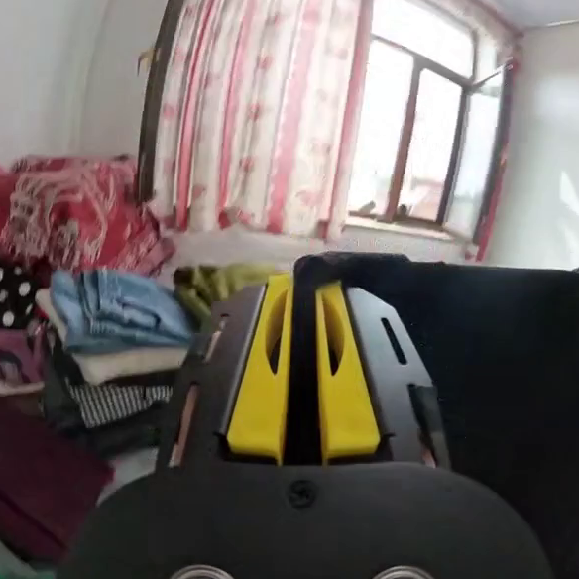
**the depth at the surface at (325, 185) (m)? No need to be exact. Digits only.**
1.67

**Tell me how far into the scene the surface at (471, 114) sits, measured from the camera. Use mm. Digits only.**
1754

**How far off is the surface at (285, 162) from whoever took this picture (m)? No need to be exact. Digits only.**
1.59

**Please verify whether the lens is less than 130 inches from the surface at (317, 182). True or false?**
True.

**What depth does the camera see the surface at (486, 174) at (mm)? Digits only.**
1563

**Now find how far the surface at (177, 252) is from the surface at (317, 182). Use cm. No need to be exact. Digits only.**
96

